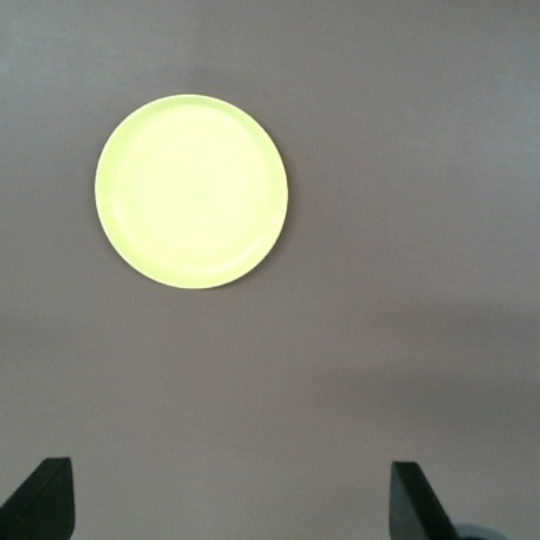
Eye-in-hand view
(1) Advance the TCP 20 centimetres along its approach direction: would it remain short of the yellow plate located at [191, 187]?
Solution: Yes
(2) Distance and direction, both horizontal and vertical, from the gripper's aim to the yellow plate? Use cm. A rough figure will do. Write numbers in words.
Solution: Seven centimetres to the left, then eleven centimetres up
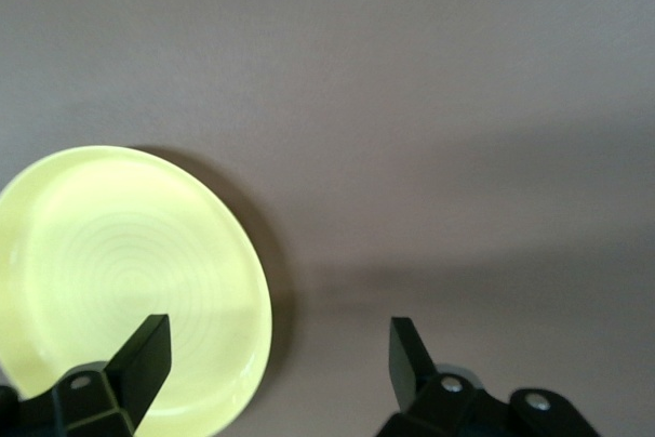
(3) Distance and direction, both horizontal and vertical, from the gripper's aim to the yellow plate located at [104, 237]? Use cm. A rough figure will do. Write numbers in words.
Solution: Eleven centimetres to the left, then one centimetre up
